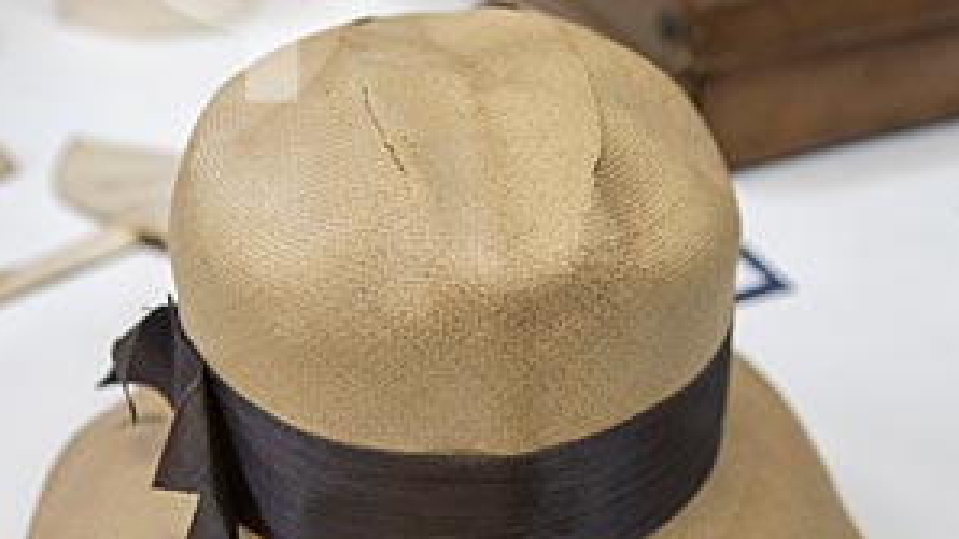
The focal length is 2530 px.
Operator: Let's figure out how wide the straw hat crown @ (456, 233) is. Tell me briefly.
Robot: To fit around the straw hat crown @ (456, 233), the fingers should spread 16.8cm.
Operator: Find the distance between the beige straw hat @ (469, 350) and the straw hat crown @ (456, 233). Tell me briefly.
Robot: Going straight from the beige straw hat @ (469, 350) to the straw hat crown @ (456, 233) covers 3.5cm.
